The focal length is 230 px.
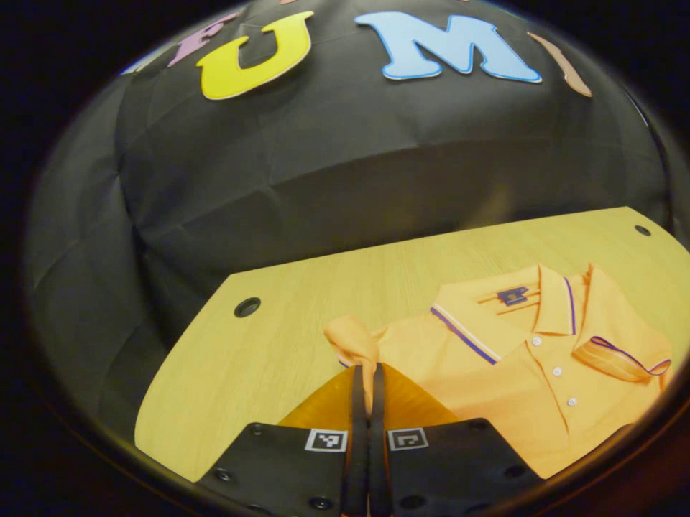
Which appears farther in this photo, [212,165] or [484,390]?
[212,165]

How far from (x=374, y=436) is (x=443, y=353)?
146 mm

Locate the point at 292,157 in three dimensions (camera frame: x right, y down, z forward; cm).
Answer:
(-10.5, -22.2, 40.1)

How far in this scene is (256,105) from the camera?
356 millimetres

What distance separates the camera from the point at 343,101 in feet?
1.09

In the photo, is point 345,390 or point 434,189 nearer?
point 345,390

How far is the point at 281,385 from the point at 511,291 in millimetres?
285

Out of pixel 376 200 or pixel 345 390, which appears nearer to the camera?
pixel 345 390

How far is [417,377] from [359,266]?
9.66 inches

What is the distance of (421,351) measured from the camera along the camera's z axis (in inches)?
7.64

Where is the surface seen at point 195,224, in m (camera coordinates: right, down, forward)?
(-0.406, -0.105, 0.519)

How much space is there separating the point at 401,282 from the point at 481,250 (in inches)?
6.00

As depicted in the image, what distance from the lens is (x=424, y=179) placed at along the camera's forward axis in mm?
380

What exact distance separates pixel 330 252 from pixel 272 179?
8.46 inches

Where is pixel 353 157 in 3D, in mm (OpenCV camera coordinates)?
(11, -209, 383)

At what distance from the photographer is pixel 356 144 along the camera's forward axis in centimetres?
37.0

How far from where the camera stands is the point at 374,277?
13.61 inches

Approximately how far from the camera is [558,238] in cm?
27.5

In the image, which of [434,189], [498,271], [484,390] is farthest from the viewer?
[434,189]

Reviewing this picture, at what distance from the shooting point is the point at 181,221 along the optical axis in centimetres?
52.1

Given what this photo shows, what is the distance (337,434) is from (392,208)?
412 mm

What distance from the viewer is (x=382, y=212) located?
1.401 ft

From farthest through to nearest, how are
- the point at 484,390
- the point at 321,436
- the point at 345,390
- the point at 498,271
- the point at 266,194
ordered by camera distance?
the point at 266,194, the point at 498,271, the point at 484,390, the point at 345,390, the point at 321,436
